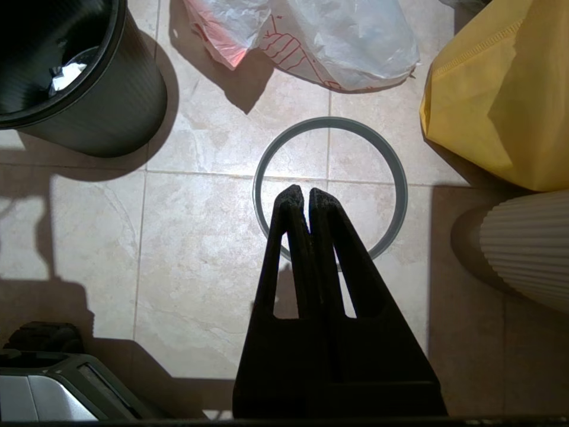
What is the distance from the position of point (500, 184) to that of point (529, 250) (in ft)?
0.732

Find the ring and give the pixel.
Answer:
(329, 120)

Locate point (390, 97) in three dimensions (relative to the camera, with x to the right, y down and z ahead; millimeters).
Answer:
(178, -197, 646)

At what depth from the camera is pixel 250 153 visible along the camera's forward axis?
63.5 cm

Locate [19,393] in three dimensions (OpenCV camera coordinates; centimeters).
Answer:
(-25.6, 17.3, 35.5)

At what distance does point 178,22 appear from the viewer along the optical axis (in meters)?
0.641

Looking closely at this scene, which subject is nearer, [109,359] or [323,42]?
[323,42]

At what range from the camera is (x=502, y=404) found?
61.9cm

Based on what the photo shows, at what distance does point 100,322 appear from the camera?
23.85 inches

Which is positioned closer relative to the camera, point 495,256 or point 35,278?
point 495,256

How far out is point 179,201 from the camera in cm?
62.7

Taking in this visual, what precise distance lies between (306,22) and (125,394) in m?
0.508

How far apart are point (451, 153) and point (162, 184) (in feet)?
1.606

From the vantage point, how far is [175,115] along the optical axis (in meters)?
0.635

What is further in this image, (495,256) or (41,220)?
(41,220)

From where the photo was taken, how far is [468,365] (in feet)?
2.039

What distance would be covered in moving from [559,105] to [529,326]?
1.270 ft

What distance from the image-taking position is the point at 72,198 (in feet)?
2.037
